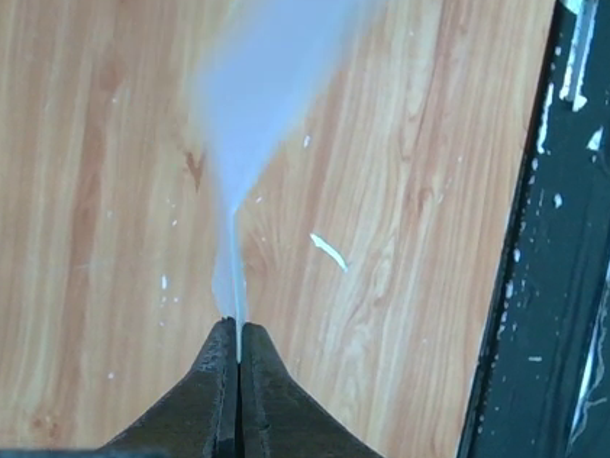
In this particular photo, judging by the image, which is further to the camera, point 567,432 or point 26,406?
point 567,432

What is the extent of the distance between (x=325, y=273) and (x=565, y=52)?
20.3 cm

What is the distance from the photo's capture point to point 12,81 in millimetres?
366

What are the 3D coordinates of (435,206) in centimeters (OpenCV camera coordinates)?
(8.1, -1.4, 40.9)

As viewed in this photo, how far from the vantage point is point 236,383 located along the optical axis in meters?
0.10

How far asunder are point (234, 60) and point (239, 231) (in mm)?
104

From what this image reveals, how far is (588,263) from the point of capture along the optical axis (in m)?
0.42

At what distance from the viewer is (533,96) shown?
0.41 meters

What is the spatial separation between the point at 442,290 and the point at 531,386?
0.296 feet

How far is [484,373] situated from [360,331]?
3.66 inches

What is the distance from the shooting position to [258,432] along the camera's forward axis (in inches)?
3.21

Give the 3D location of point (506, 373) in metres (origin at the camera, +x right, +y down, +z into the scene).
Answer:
(0.132, 0.096, 0.424)

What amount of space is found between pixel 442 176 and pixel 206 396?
334 mm

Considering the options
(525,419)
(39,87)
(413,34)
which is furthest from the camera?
(525,419)

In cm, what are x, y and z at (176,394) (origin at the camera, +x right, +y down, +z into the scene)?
(-2.0, 2.6, 9.6)

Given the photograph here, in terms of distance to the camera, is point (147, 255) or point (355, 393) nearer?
point (147, 255)

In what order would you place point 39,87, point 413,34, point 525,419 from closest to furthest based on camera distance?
point 39,87, point 413,34, point 525,419

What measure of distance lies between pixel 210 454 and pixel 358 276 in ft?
1.10

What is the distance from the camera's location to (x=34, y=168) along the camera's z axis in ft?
1.22

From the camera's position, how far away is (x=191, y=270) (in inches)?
15.40

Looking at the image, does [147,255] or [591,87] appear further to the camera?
[591,87]

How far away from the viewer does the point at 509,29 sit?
40.4cm

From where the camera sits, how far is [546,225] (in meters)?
0.42
